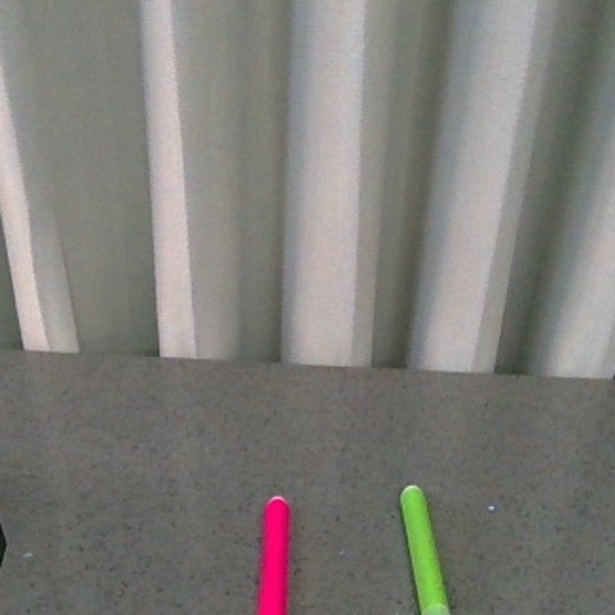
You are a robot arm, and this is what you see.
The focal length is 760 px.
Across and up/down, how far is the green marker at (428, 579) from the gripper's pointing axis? right 10.0 centimeters, then down 26.4 centimeters
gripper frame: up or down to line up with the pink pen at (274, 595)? down
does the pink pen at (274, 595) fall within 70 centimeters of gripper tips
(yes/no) yes
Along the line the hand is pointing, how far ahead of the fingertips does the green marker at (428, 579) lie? about 22.4 centimeters
